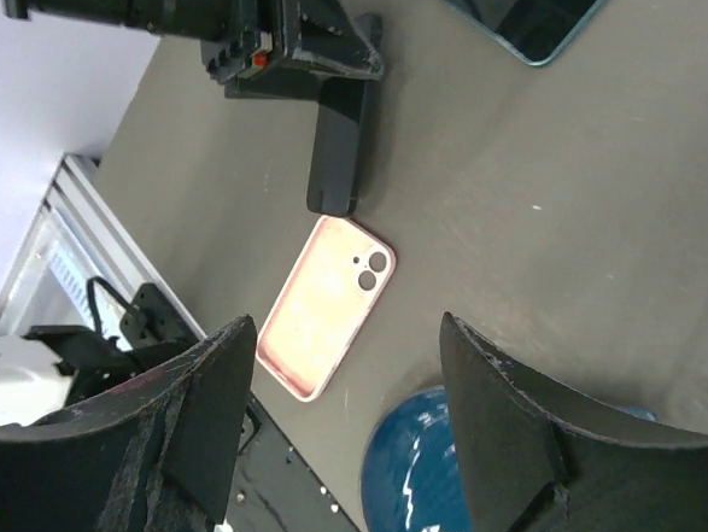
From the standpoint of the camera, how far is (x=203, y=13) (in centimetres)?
27.3

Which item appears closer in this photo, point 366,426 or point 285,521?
point 366,426

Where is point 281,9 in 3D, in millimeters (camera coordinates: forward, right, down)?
(265, -41, -145)

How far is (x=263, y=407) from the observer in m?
0.437

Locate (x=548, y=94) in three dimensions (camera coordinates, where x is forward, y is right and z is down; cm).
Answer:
(30.7, 12.8, -11.3)

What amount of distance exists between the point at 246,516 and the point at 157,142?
0.383 m

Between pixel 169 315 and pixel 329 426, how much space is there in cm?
20.2

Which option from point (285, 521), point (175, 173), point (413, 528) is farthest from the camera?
point (175, 173)

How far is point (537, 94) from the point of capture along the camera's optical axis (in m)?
0.310

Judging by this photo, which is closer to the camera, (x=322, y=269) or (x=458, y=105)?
(x=458, y=105)

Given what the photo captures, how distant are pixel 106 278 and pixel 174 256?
0.367 ft

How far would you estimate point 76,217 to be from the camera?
56.5 cm

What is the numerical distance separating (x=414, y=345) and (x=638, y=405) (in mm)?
151

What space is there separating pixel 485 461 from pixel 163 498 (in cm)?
6.2

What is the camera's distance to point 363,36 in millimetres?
313

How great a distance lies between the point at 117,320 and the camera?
526 millimetres

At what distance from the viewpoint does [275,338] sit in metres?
0.423

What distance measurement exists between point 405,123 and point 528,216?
0.379 feet

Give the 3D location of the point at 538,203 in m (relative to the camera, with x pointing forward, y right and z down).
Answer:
(0.312, 0.123, -0.042)

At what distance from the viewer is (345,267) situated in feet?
1.262

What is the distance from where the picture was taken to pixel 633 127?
284mm

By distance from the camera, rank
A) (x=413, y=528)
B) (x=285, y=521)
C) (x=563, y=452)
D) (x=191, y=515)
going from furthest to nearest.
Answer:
(x=285, y=521) → (x=413, y=528) → (x=191, y=515) → (x=563, y=452)

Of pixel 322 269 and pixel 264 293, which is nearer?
pixel 322 269
